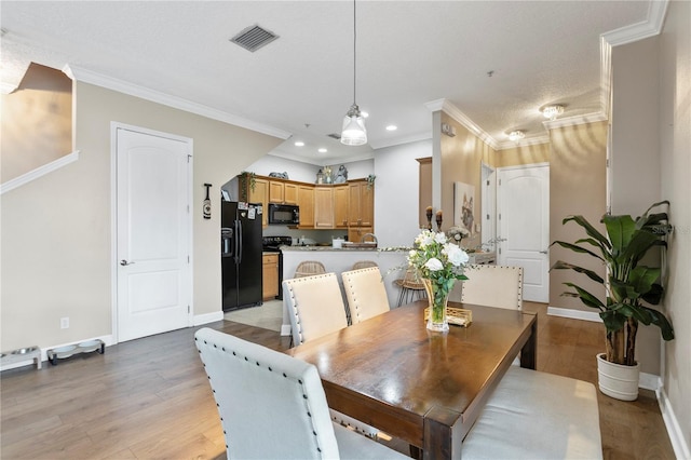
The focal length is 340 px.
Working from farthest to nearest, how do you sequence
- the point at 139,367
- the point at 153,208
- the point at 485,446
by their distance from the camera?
the point at 153,208
the point at 139,367
the point at 485,446

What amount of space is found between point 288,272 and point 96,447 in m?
2.44

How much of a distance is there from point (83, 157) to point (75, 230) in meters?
0.76

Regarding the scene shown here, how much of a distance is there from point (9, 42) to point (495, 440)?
15.2 feet

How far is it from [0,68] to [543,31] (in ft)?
17.0

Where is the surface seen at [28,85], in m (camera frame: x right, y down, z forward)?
(-3.68, -1.67, 3.90)

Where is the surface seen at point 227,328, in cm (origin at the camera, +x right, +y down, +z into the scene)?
(-149, 125, 425)

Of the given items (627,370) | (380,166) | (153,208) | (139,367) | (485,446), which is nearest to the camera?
(485,446)

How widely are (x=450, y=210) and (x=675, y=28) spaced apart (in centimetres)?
267

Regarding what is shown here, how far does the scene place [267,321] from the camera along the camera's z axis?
4.65 metres

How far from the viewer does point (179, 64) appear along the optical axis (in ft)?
10.9

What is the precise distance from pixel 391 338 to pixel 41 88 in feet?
16.2

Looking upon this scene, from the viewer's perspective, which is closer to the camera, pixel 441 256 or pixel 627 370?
pixel 441 256

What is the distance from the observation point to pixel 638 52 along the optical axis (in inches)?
108

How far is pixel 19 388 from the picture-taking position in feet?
8.77

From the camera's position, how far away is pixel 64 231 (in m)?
3.35

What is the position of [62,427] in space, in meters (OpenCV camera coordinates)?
(-1.80, 1.25, 2.14)

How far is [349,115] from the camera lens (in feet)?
7.97

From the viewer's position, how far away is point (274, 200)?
653cm

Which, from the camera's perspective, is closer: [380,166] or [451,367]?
[451,367]

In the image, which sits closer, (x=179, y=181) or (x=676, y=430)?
(x=676, y=430)

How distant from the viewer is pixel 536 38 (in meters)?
2.83

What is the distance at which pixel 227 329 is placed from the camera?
420 centimetres
